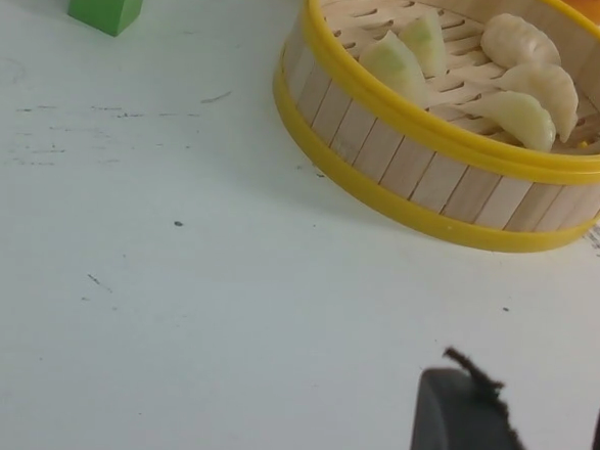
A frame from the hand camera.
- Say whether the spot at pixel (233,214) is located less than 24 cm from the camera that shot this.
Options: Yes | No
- No
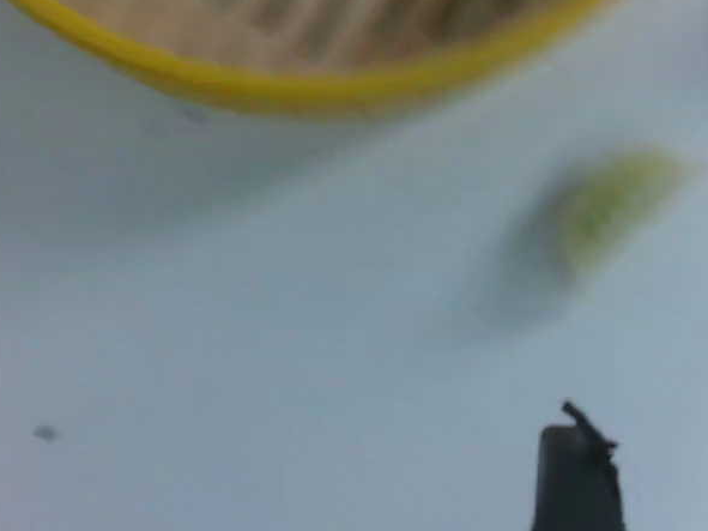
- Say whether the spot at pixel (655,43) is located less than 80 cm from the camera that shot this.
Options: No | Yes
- Yes
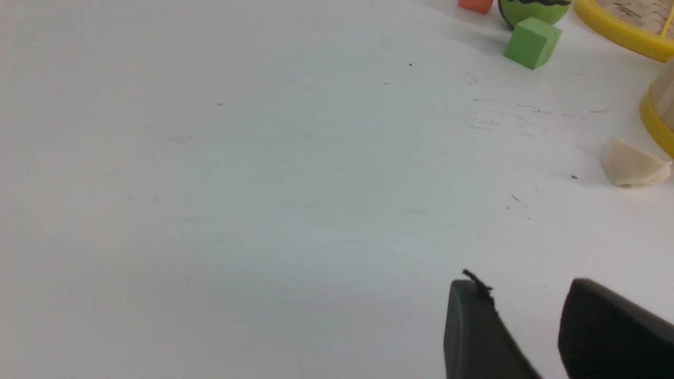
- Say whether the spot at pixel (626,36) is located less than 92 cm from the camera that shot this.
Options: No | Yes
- Yes
